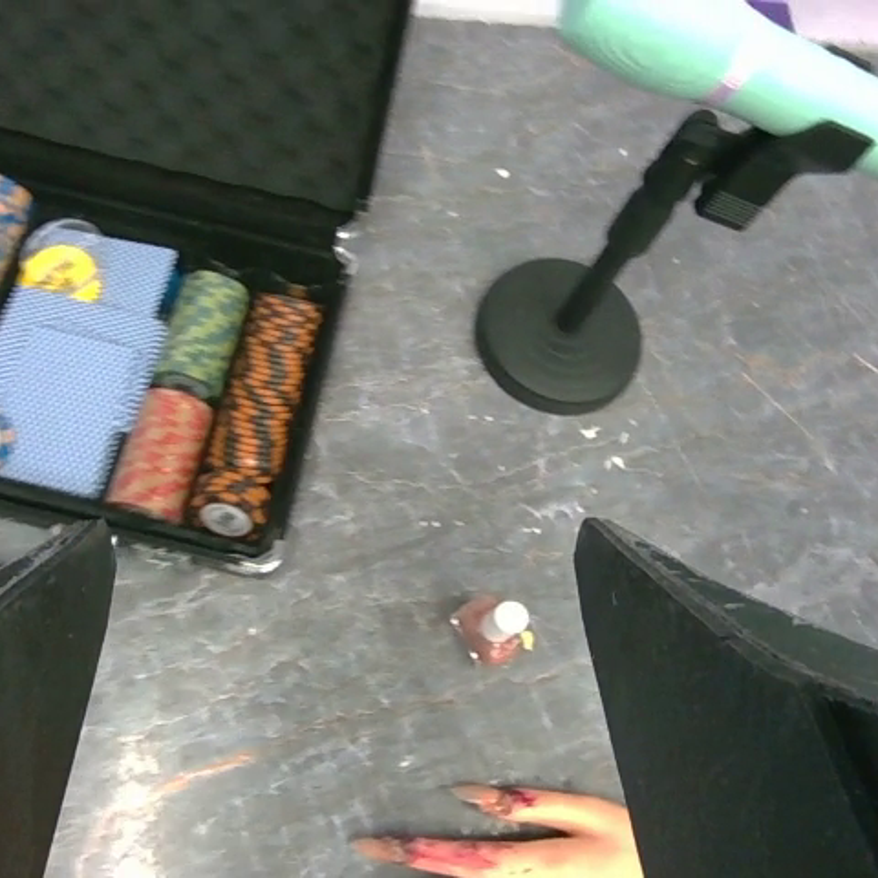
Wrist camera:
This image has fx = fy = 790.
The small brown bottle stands 6.5 centimeters high.
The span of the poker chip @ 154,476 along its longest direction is 6.8 centimeters.
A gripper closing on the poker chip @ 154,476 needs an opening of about 4.0 centimeters.
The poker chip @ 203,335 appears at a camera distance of 44.3 centimeters.
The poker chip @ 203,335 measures 4.0 centimeters across.
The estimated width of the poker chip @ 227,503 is 4.0 centimeters.
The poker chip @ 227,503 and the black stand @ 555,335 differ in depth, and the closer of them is the poker chip.
